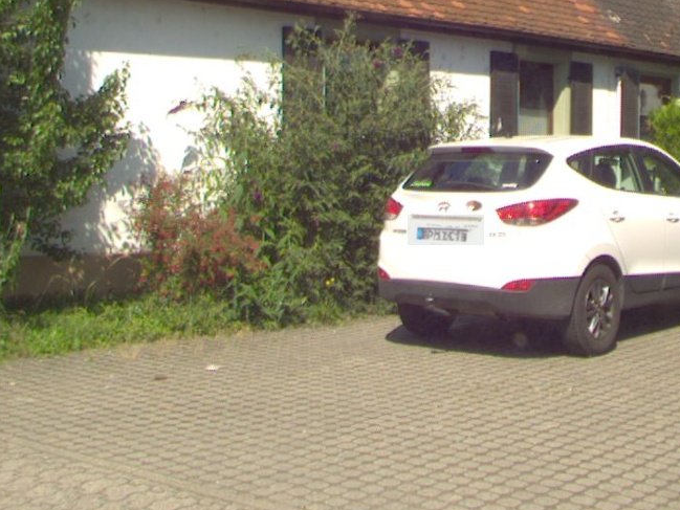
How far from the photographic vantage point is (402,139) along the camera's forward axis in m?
10.5

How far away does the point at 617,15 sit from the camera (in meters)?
15.2

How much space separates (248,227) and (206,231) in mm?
937

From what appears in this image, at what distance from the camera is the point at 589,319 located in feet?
25.2

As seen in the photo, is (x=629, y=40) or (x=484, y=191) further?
(x=629, y=40)

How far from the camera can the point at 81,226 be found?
10055 millimetres

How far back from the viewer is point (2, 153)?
27.0 ft

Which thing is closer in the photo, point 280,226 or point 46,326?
point 46,326

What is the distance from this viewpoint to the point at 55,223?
342 inches

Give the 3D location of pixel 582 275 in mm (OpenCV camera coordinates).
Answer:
(1789, 150, 7511)

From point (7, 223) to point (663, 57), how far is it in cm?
986

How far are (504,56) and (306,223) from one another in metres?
4.50

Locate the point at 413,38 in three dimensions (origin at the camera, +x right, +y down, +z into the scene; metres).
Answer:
(0.90, -2.53, 12.33)

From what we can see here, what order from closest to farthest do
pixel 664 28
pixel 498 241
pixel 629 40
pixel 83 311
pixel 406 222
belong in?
pixel 498 241 < pixel 406 222 < pixel 83 311 < pixel 629 40 < pixel 664 28

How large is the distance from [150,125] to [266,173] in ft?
4.51

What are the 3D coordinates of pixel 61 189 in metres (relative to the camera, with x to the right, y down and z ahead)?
(-2.27, -0.54, 8.70)

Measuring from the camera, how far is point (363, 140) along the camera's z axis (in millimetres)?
10011

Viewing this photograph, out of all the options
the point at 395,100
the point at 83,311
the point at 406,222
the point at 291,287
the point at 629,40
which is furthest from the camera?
the point at 629,40

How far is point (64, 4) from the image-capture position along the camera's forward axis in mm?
7879

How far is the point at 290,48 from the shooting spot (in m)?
11.2

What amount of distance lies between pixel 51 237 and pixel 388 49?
140 inches

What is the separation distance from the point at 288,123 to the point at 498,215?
150 inches

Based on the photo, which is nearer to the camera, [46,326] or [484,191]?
[484,191]
